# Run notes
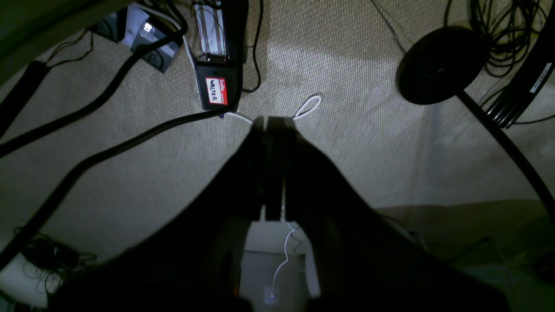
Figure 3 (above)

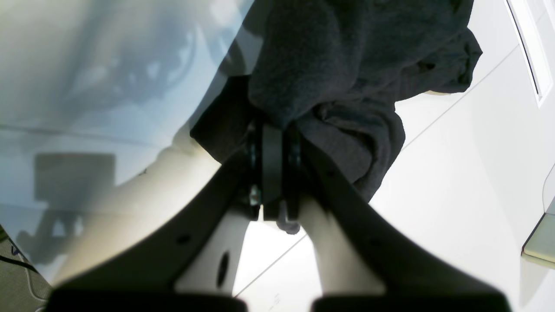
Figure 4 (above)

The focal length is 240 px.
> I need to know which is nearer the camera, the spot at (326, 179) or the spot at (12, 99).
The spot at (326, 179).
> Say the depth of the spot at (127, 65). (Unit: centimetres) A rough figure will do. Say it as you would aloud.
Eighteen centimetres.
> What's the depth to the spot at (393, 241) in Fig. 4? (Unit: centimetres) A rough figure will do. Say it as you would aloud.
Six centimetres.
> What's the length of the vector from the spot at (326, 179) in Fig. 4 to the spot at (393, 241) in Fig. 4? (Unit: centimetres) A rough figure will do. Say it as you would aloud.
Three centimetres.
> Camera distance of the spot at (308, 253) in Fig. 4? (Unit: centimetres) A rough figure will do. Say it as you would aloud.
Twenty-five centimetres.
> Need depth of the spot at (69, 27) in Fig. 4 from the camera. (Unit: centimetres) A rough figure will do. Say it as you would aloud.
Sixteen centimetres.
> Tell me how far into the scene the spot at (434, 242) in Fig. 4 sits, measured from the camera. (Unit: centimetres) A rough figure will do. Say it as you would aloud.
Thirty-one centimetres.
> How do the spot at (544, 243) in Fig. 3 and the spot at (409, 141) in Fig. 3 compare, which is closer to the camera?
The spot at (409, 141) in Fig. 3.
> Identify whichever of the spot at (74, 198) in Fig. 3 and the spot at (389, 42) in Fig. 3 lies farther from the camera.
The spot at (74, 198) in Fig. 3.
